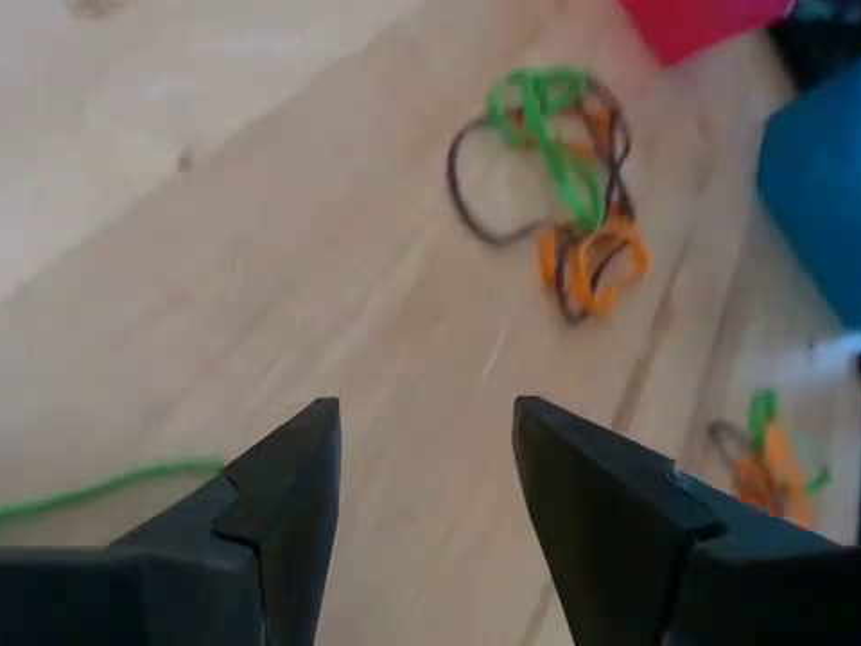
**Question:** Which side of the image would the shallow red plastic basket at pixel (x=680, y=26) move toward on its way to the blue basket at pixel (x=847, y=169), the left or the right?
**Answer:** right

**Question:** If the robot picked up the blue basket at pixel (x=847, y=169) and carried it over to the shallow red plastic basket at pixel (x=680, y=26), would it move up or down in the image?
**Answer:** up

